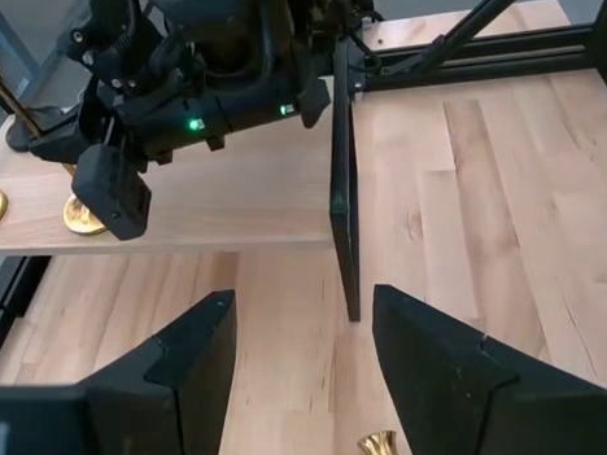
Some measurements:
camera-to-point (88, 31) distance (cm) = 21.4
point (590, 128) observed depth (cm) = 52.3
line length point (83, 106) to point (88, 31) (cm) = 6.6
